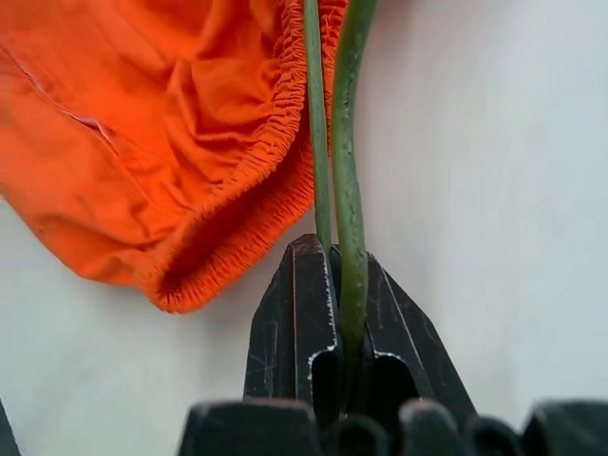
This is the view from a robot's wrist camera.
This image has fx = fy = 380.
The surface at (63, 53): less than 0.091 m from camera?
no

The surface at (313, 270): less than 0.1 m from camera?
yes

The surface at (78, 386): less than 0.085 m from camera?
no

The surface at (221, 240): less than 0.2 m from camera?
yes

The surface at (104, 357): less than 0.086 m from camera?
no

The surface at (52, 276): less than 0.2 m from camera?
yes

